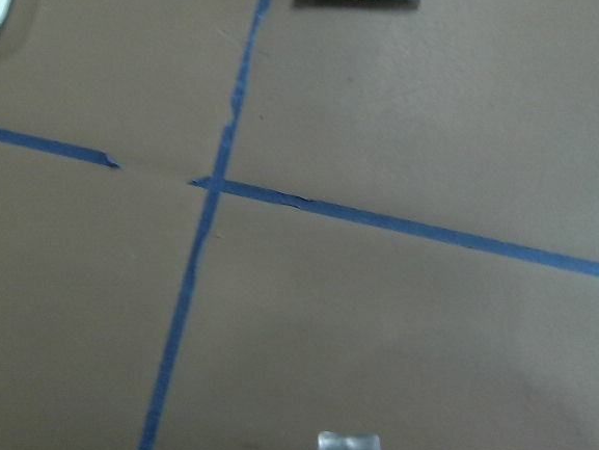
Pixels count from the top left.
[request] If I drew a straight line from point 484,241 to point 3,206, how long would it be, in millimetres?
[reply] 357
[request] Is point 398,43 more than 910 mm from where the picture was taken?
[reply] No
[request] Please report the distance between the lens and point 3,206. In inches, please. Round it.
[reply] 14
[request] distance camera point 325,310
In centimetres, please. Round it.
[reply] 34
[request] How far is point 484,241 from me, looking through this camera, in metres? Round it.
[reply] 0.34
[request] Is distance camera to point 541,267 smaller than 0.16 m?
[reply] No
